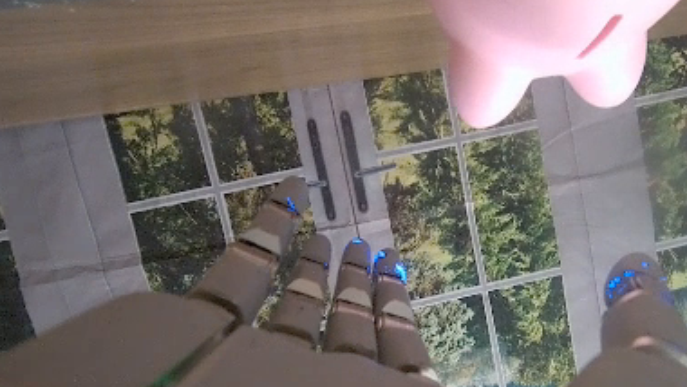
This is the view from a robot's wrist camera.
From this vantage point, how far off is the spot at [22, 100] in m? 0.503
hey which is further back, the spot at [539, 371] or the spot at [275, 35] spot at [539, 371]
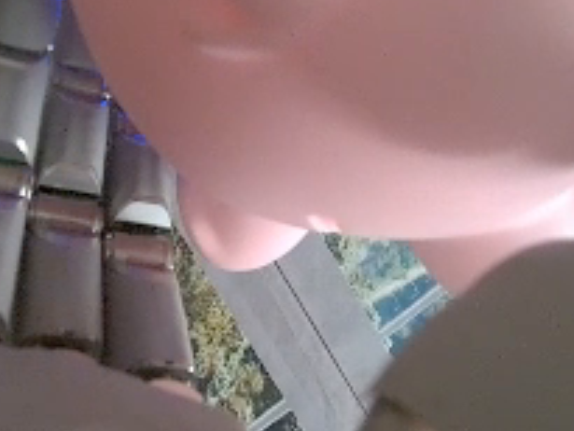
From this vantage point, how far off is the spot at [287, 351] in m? 0.566
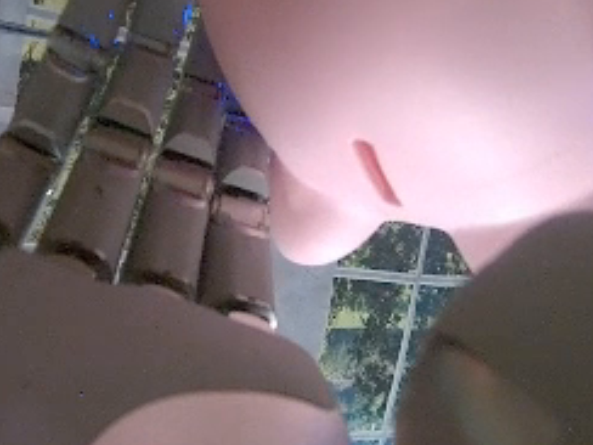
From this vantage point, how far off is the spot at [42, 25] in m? 0.433
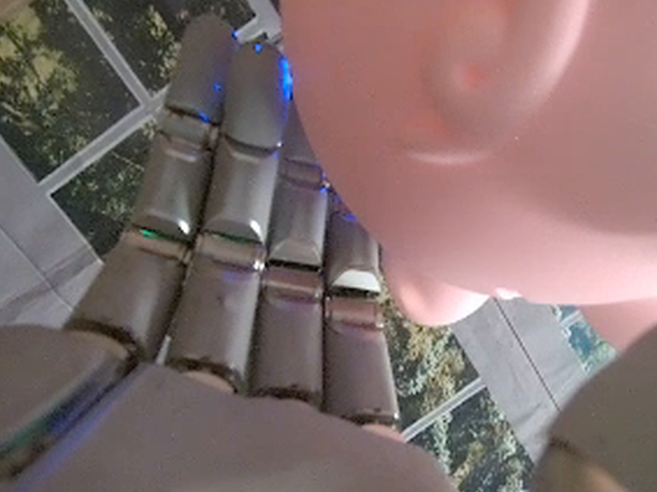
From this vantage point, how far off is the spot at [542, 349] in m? 0.542
